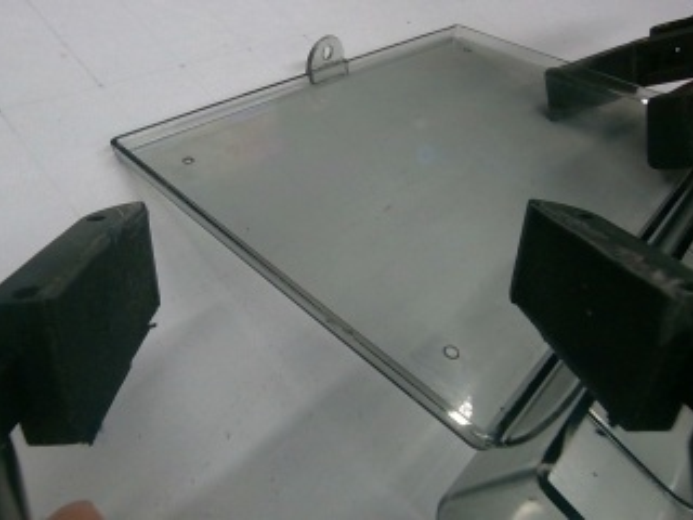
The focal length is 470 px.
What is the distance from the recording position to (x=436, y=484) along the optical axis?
0.111 meters

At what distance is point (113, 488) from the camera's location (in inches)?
3.45

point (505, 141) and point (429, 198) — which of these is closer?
point (429, 198)

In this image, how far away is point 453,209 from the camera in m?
0.167

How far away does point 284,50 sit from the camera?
0.607 ft

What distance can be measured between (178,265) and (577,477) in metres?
0.117

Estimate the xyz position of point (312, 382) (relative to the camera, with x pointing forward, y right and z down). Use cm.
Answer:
(11.4, -0.8, 3.0)

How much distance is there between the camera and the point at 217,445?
9.9 centimetres

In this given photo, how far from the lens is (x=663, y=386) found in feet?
0.214

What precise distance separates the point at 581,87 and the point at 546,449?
203 millimetres

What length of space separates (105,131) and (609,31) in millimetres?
331

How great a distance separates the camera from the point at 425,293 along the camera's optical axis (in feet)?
0.464

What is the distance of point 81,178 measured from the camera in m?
0.122

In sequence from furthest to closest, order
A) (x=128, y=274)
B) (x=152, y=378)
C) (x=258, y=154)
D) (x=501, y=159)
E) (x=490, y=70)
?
1. (x=490, y=70)
2. (x=501, y=159)
3. (x=258, y=154)
4. (x=152, y=378)
5. (x=128, y=274)

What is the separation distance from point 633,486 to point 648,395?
0.084 metres

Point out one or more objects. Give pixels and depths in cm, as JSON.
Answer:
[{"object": "lid", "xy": [395, 204], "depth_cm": 15.8}]

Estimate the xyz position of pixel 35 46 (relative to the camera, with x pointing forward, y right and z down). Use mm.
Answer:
(141, -99, -68)

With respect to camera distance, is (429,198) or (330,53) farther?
(330,53)
